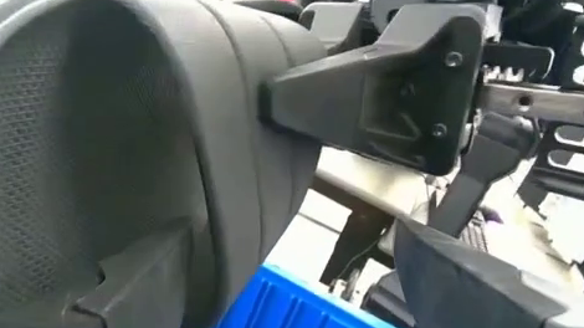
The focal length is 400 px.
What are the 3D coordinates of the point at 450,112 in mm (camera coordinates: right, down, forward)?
(51, -17, 136)

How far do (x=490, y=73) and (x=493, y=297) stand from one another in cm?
10.2

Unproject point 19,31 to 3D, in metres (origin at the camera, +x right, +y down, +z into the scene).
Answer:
(-0.055, -0.027, 0.077)

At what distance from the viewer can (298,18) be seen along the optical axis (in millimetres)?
190

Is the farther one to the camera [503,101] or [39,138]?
[503,101]

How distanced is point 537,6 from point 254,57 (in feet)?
0.395

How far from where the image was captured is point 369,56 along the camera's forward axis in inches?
4.99

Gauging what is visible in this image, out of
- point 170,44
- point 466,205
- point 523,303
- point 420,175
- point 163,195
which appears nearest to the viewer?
point 523,303

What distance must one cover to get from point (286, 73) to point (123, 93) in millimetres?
47

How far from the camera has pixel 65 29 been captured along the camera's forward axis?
0.281ft

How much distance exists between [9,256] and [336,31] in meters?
0.142

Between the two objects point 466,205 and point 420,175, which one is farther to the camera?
point 420,175

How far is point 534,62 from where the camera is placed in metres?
0.146

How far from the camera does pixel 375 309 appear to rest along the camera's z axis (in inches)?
21.14

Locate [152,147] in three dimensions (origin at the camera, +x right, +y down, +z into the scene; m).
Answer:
(-0.041, -0.005, 0.114)

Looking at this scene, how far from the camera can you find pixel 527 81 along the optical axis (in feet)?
0.488

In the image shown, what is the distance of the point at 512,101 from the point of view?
0.472ft

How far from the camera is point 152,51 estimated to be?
0.335 feet

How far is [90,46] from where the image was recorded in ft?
0.303

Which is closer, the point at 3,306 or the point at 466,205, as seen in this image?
the point at 3,306

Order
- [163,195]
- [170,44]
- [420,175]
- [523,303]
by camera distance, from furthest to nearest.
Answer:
[420,175] > [163,195] > [170,44] > [523,303]

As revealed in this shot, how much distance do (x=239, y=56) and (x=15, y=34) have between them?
0.172 feet
